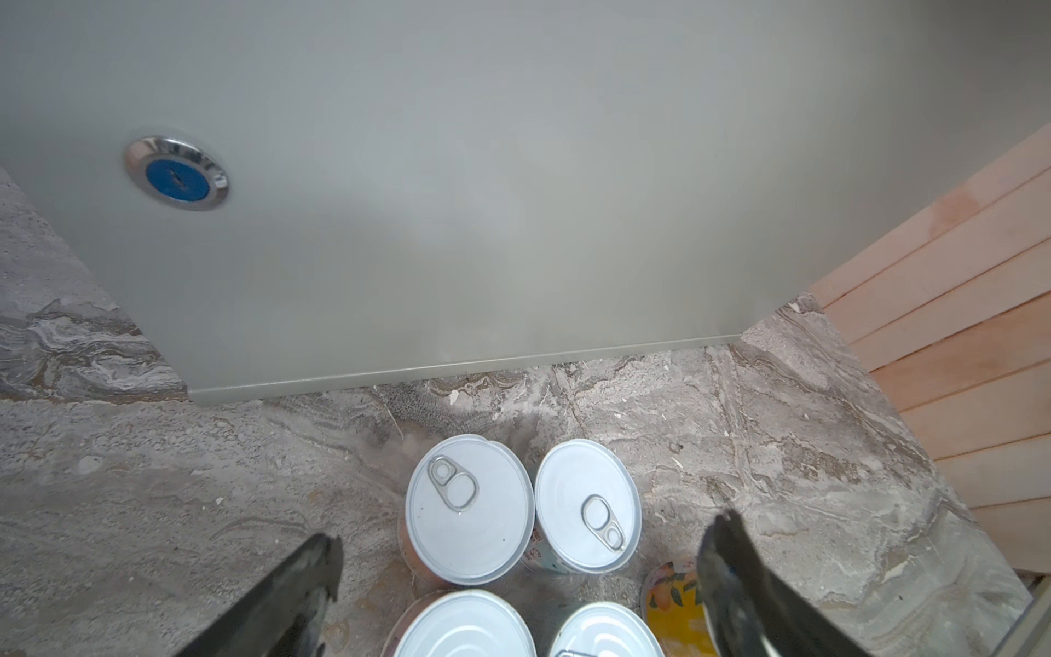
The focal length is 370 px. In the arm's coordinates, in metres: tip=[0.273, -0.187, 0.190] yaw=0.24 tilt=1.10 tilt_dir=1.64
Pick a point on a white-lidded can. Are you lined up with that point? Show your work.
White-lidded can: at (465, 530)
Spot straight below the gripper: (435, 584)
Error right in the picture: about 0.013 m
Error up in the picture: about 0.024 m
Picture right, in the arm's axes = (cos(yaw), sin(yaw)) = (cos(0.24), sin(0.24)) = (0.971, 0.238)
Picture up, in the arm's axes = (-sin(yaw), cos(yaw)) = (-0.238, 0.971)
Move = error right * picture right + error up * picture up = 0.013 * (0.971, 0.238) + 0.024 * (-0.238, 0.971) = (0.007, 0.026) m
New position = tip + move = (0.273, -0.187) + (0.007, 0.026) = (0.280, -0.161) m
Length of the move = sqrt(0.007^2 + 0.026^2) = 0.027 m
Lined up (within 0.02 m)? 0.027 >= 0.02, so no
